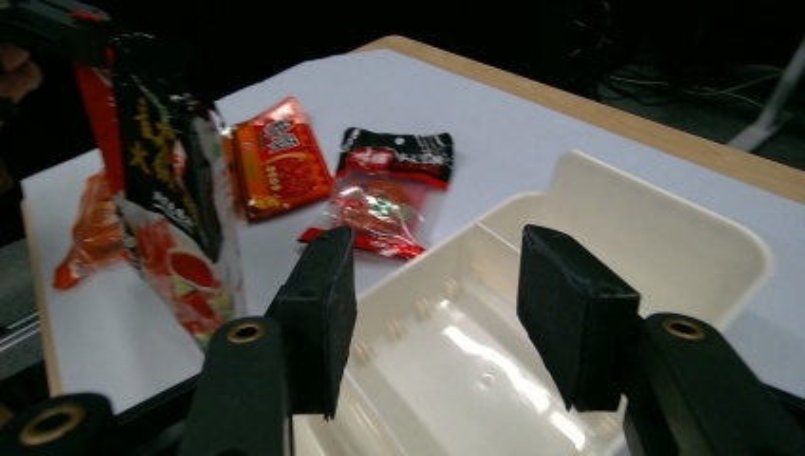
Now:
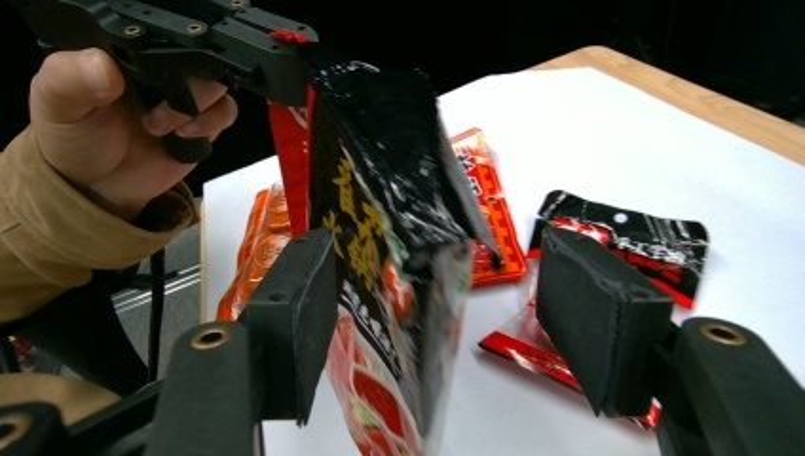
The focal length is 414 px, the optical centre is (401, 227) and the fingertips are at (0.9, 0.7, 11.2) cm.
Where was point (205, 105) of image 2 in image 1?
[9, 67]
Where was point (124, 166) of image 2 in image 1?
out of view
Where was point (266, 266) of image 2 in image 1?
[104, 225]
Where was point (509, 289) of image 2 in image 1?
[322, 203]
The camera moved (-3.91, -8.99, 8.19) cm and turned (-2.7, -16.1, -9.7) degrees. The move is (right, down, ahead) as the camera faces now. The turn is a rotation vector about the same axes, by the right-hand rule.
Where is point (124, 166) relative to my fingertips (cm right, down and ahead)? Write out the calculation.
Match in image 1: out of view, so can't triangulate
Depth ≈ 24.6 cm
Right of the camera ≈ -16.7 cm
Down from the camera ≈ -3.7 cm
Offset = (right, down, depth) - fingertips = (-16.7, -3.7, 24.6) - (0.9, 0.7, 11.2) = (-17.6, -4.4, 13.4) cm
Between the fingers? no
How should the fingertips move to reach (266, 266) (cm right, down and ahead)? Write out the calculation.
Match in image 1: (104, 225)
Lens distortion: small
With the camera's turn undone = (104, 225) rotated by (2.7, 16.1, 9.7) degrees = (258, 173)
Disparity in y = 173 - 266 = -93 px
Pixels from centre = 173 - 227 = -54 px
Depth = (focal length · move down - pixels from centre · move ahead) / disparity = (414 · (-8.99) - (-54) · 8.19) / (-93) = (-3721.86 - (-442.26)) / (-93) = -3279.6 / (-93) = 35.3 cm
Right of the camera = (x - centre x) · depth / focal length = (266 - 401) · 35.3 / 414 = -11.5 cm
Down from the camera = (y - centre y) · depth / focal length = (266 - 227) · 35.3 / 414 = 3.3 cm
Offset = (right, down, depth) - fingertips = (-11.5, 3.3, 35.3) - (0.9, 0.7, 11.2) = (-12.4, 2.6, 24.1) cm
Between the fingers? no
